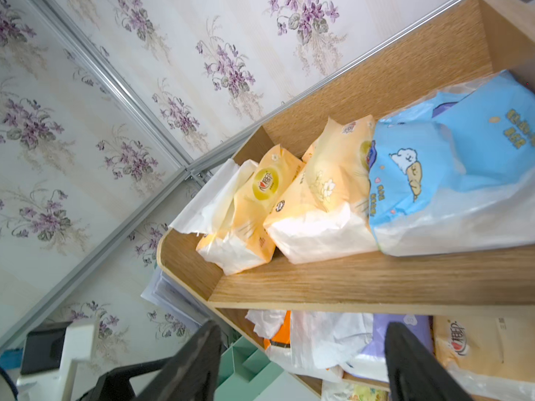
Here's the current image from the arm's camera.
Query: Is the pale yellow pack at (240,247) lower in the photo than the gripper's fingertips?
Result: no
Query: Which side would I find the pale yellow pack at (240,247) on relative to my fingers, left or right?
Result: left
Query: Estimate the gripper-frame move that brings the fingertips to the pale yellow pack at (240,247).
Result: left by 0.052 m, down by 0.052 m, forward by 0.118 m
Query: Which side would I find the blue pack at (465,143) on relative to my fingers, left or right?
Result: right
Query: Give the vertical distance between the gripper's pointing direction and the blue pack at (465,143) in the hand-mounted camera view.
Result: up by 0.047 m
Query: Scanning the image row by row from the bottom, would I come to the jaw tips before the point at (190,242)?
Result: yes
